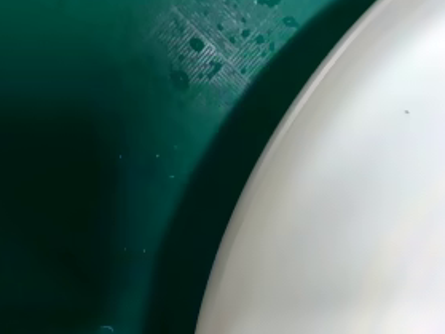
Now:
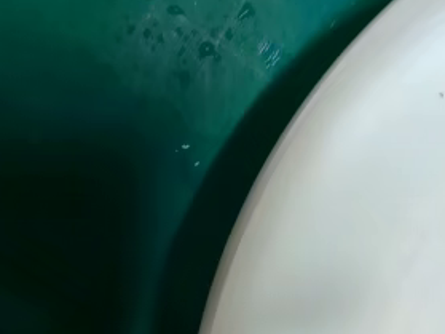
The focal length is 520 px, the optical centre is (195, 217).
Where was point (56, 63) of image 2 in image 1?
[167, 53]
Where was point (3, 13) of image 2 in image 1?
out of view
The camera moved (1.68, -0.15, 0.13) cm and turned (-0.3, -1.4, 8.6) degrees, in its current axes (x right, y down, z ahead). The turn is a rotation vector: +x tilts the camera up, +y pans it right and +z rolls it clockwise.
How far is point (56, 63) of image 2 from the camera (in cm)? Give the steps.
Match in image 1: (167, 53)
Lens distortion: small
Without the rotation = (167, 53) rotated by (0.3, 1.4, -8.6) degrees = (155, 55)
Disparity in x = 155 − 56 = 99 px
Pixels from centre = 155 − 195 = -40 px
Depth = (focal length × move right − pixels from centre × move ahead) / disparity = (520 × 1.68 − (-40) × 0.13) / 99 = (873.6 − (-5.2)) / 99 = 878.8 / 99 = 8.9 cm
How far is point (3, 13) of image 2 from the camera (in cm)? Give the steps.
Match in image 1: out of view, so can't triangulate
Estimated depth ≈ 8.5 cm
